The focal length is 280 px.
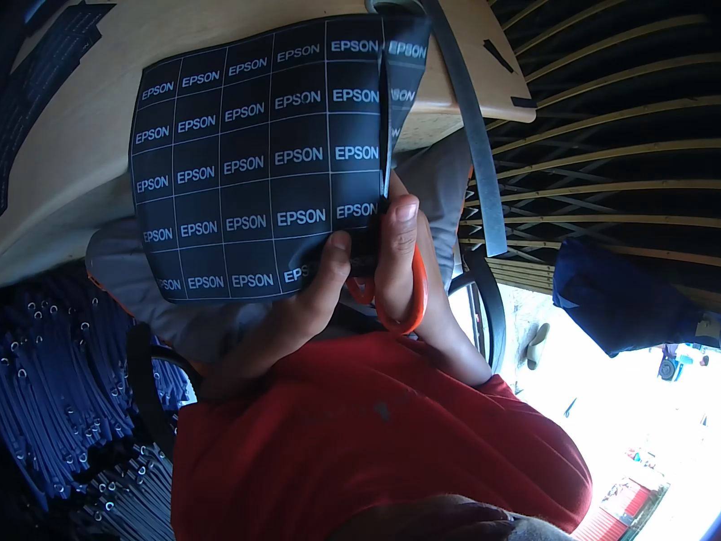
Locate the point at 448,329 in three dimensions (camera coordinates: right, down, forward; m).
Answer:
(0.078, 0.053, 0.234)

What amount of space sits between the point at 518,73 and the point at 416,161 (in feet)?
0.747

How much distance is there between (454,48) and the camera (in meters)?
0.197

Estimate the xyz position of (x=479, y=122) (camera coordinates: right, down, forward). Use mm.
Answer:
(109, -137, 211)

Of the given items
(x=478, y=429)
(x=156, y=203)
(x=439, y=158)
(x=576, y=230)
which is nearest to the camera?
(x=156, y=203)

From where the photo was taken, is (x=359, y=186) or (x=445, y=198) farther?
(x=445, y=198)

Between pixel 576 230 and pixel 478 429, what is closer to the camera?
pixel 478 429

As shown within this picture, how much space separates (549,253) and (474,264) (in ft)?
1.182

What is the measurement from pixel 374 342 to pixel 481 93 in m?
0.308

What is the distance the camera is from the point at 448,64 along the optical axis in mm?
198

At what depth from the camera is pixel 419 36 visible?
0.468 ft

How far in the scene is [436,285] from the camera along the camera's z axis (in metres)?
0.212

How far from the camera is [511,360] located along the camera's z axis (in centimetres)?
124.1

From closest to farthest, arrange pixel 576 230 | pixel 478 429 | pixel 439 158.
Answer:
1. pixel 478 429
2. pixel 439 158
3. pixel 576 230

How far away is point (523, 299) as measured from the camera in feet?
4.039

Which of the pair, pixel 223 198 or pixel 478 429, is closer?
pixel 223 198

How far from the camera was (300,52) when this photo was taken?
0.144 m

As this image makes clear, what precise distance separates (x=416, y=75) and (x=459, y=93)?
0.059 metres

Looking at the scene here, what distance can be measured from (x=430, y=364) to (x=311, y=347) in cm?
15.0

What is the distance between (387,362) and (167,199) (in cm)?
28.5

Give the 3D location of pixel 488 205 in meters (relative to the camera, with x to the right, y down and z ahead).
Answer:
(0.113, -0.058, 0.221)

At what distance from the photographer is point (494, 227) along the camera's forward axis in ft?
0.734

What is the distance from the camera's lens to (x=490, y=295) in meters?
0.432
